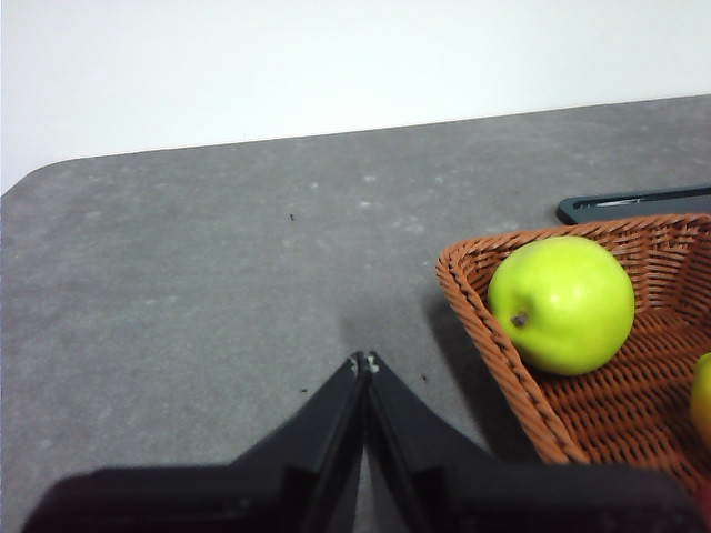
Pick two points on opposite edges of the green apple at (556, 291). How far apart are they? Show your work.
Physical size: about 7.3 cm
Endpoints: (519, 247), (612, 358)
Apparent size = sqrt((612 - 519)^2 + (358 - 247)^2) = 145 px
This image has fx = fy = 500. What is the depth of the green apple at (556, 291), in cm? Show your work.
Distance = focal length * physical size / apparent size = 500 * 7.3 / 145 = 25.2 cm
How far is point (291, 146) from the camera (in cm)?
72.7
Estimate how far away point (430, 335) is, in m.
0.342
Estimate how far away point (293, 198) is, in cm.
56.0
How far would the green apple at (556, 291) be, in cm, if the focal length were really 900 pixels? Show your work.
Distance = focal length * physical size / apparent size = 900 * 7.3 / 145 = 45.3 cm
